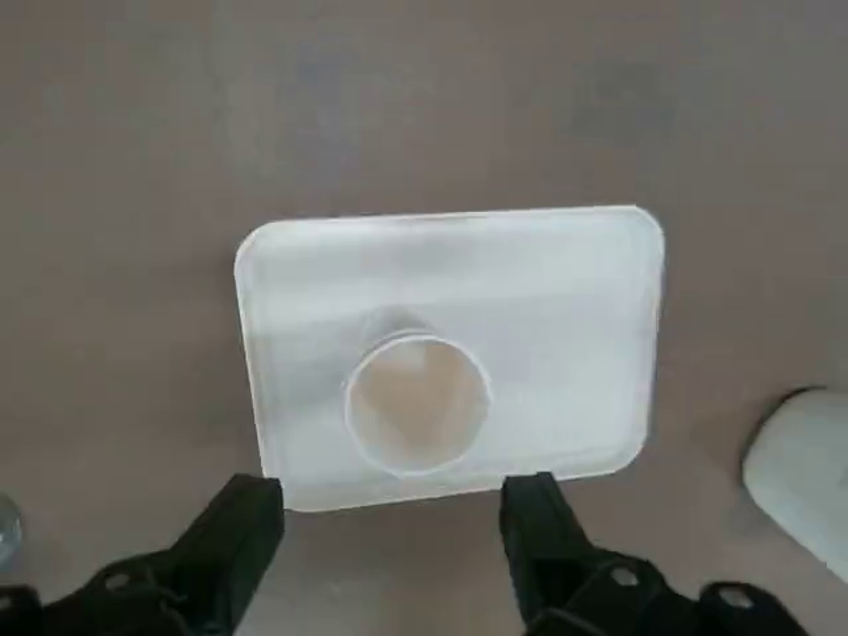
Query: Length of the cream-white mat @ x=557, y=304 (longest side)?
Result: 31.1 centimeters
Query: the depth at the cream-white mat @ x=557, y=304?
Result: 38.4 centimeters
